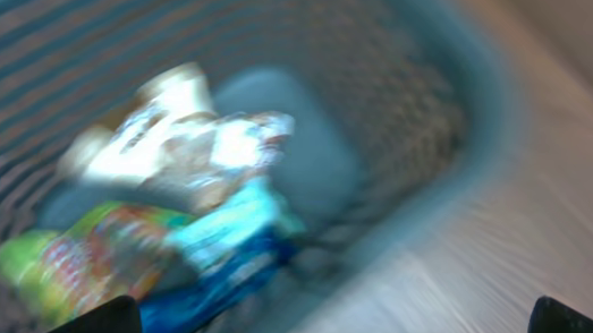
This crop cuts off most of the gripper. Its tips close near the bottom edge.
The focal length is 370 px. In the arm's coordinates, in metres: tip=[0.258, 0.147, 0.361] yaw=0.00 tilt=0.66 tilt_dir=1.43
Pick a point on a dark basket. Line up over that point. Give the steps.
Dark basket: pixel (358, 56)
Spot straight below the gripper: (296, 275)
Offset right in the image ~ 0.074 m
Offset up in the image ~ 0.276 m
Image right, in the arm's axes = (cos(yaw), sin(yaw)) = (cos(0.00), sin(0.00)) = (1.000, 0.000)
Image up, in the arm's axes = (-sin(yaw), cos(yaw)) = (0.000, 1.000)
Move = offset right * image right + offset up * image up = 0.074 * (1.000, 0.000) + 0.276 * (0.000, 1.000) = (0.074, 0.276) m
Target = tip + move = (0.258, 0.147) + (0.074, 0.276) = (0.332, 0.423) m
Distance to move = sqrt(0.074**2 + 0.276**2) = 0.286 m
Already lined up (within 0.02 m)? 0.286 >= 0.02, so no
